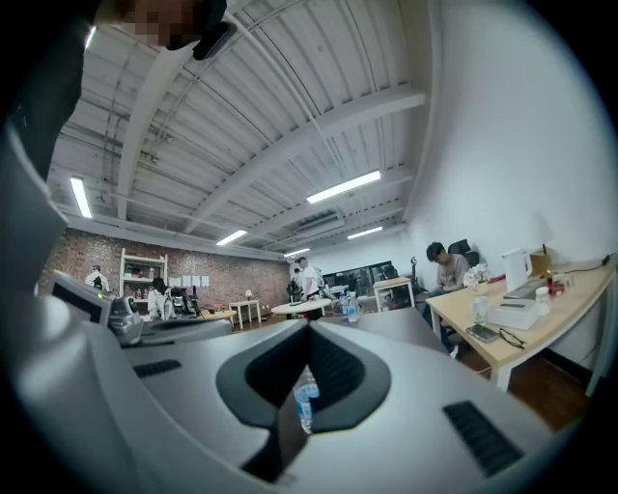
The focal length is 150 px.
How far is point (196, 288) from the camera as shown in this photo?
347.9 cm

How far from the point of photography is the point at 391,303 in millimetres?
4153

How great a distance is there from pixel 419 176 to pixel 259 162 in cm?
299.3

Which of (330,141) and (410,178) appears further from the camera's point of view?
(410,178)

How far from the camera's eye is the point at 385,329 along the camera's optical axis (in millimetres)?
701

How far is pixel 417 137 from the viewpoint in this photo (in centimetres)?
168.3

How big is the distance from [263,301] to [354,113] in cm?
605.7

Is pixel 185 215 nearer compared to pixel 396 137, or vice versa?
pixel 396 137

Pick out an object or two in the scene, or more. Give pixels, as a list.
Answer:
- bottle (305, 396)

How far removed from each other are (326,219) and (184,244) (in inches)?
165.68

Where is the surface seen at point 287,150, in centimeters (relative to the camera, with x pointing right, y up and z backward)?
(-27.9, 123.2, -169.1)

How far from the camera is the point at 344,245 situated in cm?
518.5

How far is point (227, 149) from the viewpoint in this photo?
1.74 meters

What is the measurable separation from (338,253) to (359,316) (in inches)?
166.03

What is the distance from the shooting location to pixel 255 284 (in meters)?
5.41

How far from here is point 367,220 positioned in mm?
4514

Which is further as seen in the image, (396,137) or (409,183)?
(409,183)

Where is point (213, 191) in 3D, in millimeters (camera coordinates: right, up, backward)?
(-1907, 1083, -2525)
